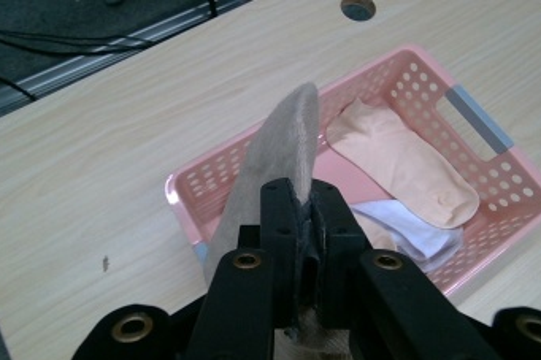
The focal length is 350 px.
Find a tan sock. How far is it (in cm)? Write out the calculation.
Position in the image: (370, 137)
Edge pixels: (341, 112), (471, 217)
Size in pixels = √((471 − 341)² + (217 − 112)²) = 167 px
Physical size ≈ 17.9 cm
Depth = focal length × physical size ÷ size in pixels = 350 × 17.9 ÷ 167 = 37.5 cm
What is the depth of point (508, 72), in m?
0.46
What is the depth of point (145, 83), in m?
0.42
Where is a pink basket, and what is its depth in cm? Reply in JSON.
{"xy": [403, 81], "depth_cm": 38.2}
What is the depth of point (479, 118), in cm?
32.9
